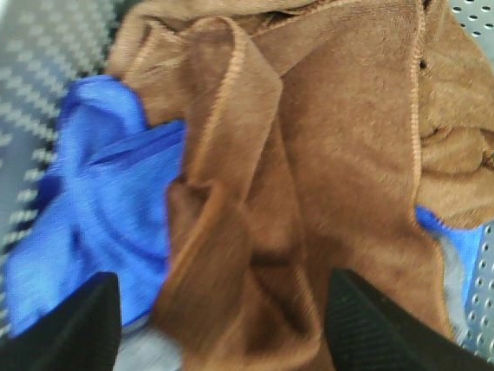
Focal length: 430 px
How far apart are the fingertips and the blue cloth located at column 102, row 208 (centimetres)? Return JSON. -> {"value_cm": 9.9}
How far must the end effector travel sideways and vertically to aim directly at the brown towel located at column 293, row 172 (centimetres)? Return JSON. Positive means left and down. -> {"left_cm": -3.8, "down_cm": -0.2}
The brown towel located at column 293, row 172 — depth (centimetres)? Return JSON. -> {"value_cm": 22.0}
